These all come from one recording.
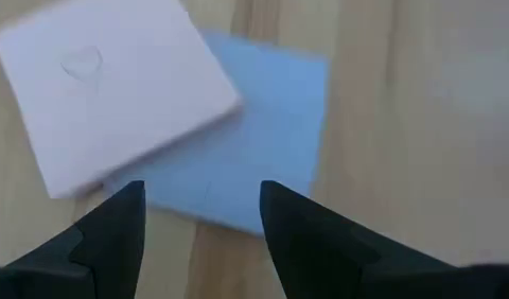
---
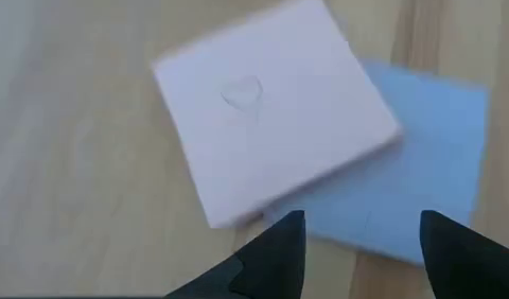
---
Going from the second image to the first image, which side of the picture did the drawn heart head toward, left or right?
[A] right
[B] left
B
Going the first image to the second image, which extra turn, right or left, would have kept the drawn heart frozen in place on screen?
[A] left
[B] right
B
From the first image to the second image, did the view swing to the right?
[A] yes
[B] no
B
